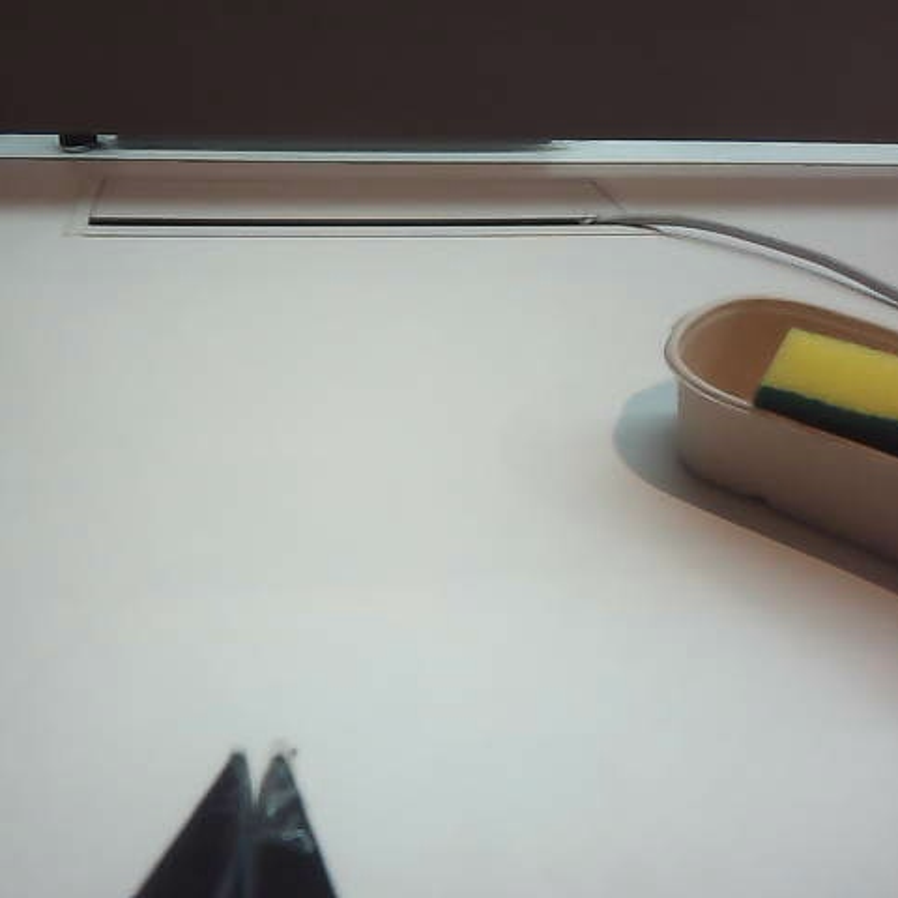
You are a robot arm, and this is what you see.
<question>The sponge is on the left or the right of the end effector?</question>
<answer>right</answer>
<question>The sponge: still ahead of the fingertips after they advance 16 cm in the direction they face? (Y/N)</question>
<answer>Y</answer>
